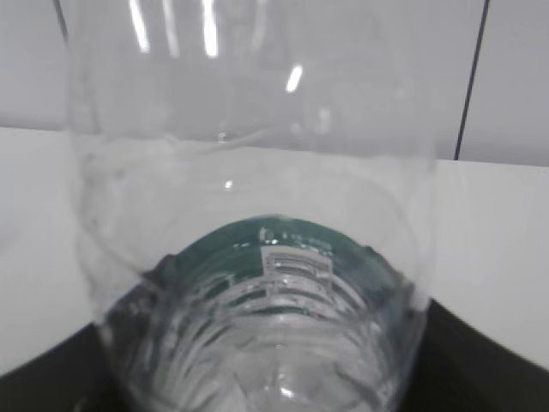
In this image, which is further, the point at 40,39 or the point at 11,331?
the point at 40,39

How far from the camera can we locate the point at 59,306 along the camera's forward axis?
27.8 cm

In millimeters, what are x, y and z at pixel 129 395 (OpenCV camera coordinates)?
(-26, 36, 76)

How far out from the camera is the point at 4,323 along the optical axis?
270mm

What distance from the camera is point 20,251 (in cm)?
33.0

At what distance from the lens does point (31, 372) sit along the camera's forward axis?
0.223 feet

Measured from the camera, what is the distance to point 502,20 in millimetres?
342

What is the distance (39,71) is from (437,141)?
16.65 inches

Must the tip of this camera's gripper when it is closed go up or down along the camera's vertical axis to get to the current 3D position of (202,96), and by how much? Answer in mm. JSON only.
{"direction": "up", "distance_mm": 111}

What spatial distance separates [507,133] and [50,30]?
0.455 meters

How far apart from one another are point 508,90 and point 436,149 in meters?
0.078

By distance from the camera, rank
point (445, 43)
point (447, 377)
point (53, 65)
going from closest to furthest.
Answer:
point (447, 377)
point (445, 43)
point (53, 65)

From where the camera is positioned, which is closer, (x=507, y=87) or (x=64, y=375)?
(x=64, y=375)

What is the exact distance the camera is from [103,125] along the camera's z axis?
0.408m

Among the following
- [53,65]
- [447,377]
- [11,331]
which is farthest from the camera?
[53,65]

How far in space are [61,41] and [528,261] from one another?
46.0cm

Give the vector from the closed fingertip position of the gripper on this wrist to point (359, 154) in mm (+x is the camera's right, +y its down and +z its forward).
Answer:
(78, -59, 267)

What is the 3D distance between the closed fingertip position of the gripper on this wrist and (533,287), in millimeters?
211

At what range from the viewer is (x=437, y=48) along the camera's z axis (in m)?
0.362

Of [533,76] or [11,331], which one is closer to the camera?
[11,331]

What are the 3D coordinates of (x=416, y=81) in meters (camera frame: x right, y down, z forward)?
(0.125, -0.097, 0.377)

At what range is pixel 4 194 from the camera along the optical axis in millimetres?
403

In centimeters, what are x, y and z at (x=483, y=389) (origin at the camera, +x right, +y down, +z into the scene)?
(2.9, 2.8, 6.0)

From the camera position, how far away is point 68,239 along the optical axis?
1.110ft

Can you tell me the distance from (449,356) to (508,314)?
0.206 metres

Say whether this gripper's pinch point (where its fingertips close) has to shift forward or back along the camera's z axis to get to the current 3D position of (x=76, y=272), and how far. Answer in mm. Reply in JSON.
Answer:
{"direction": "forward", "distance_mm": 183}

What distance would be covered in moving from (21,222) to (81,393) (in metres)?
0.356
